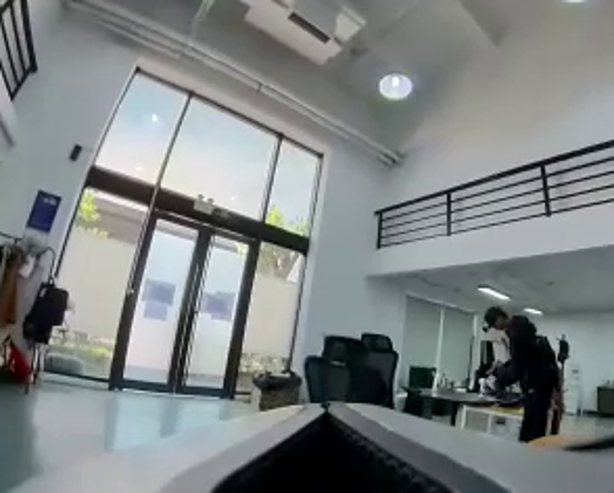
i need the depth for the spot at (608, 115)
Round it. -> 292 centimetres
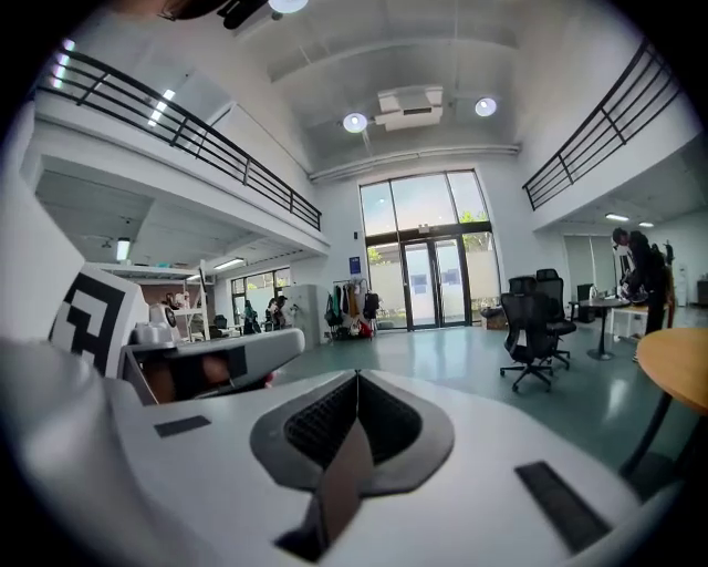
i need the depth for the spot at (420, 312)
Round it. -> 429 centimetres
